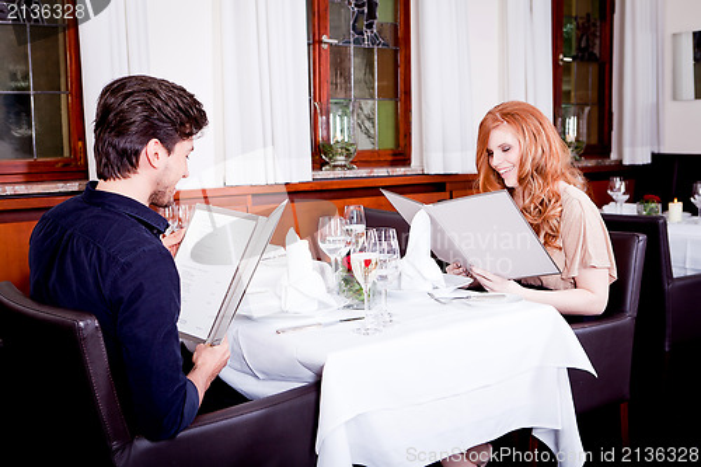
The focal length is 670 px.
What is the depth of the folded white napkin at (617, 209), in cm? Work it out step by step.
Edges: (601, 208), (637, 210)
Actual size: about 22.4 cm
Size in pixels = sqrt((637 - 601)^2 + (210 - 208)^2) = 36 px
Distance from the camera = focal length * actual size / size in pixels = 670 * 22.4 / 36 = 416.9 cm
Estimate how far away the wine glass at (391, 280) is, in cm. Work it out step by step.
Edges: (383, 227), (392, 320)
Actual size: about 22.3 cm
Size in pixels = sqrt((392 - 383)^2 + (320 - 227)^2) = 93 px
Distance from the camera = focal length * actual size / size in pixels = 670 * 22.3 / 93 = 160.7 cm
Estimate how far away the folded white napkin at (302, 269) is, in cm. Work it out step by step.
Edges: (290, 228), (327, 309)
Actual size: about 22.7 cm
Size in pixels = sqrt((327 - 290)^2 + (309 - 228)^2) = 89 px
Distance from the camera = focal length * actual size / size in pixels = 670 * 22.7 / 89 = 170.9 cm
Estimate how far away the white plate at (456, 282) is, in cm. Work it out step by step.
Edges: (442, 276), (473, 281)
Actual size: about 8.8 cm
Size in pixels = sqrt((473 - 442)^2 + (281 - 276)^2) = 31 px
Distance from the camera = focal length * actual size / size in pixels = 670 * 8.8 / 31 = 190.2 cm
